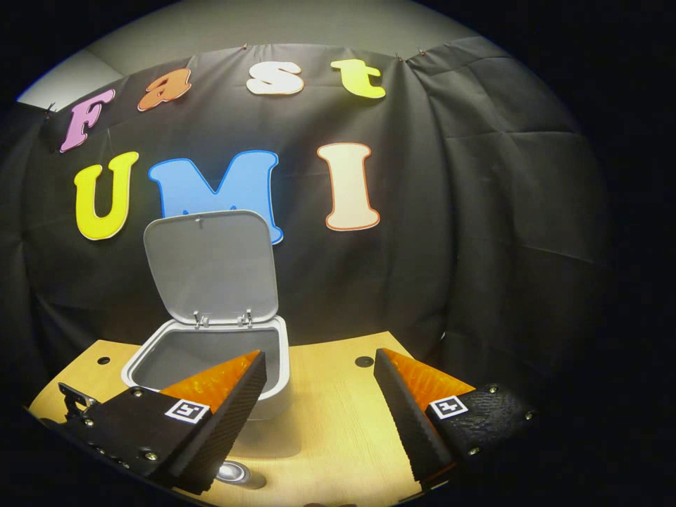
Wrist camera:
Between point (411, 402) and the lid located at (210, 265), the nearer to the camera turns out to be point (411, 402).
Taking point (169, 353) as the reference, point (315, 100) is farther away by 29.9 cm.
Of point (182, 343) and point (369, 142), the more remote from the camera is point (369, 142).
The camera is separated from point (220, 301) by 31.3 cm.
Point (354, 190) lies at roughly 64.2 cm from the camera.
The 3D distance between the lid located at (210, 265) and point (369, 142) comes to 61.4 cm.
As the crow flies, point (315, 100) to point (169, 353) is 82.0 cm.
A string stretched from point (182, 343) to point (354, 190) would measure 61.2 cm.
